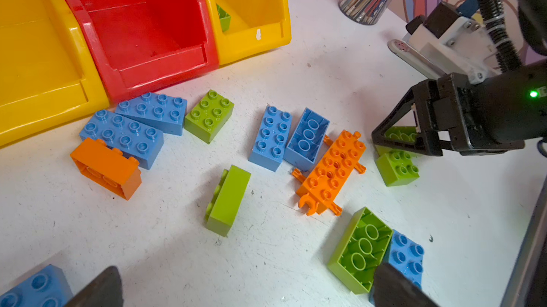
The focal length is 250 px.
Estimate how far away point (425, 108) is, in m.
0.247
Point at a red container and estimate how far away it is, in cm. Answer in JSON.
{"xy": [140, 11], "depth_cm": 34.8}
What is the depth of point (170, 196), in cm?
22.7
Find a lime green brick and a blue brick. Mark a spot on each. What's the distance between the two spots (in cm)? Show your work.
Lime green brick: pixel (357, 257), depth ≈ 21.7 cm
Blue brick: pixel (155, 109), depth ≈ 24.6 cm
Gap in the image plane ≈ 22.2 cm
Depth gap = 24.6 - 21.7 = 2.9 cm
Straight-line distance = sqrt(gap in the image plane^2 + depth gap^2) = sqrt(22.2^2 + 2.9^2) = 22.4 cm
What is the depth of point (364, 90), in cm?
37.2
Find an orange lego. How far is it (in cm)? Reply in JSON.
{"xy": [320, 188], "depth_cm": 24.4}
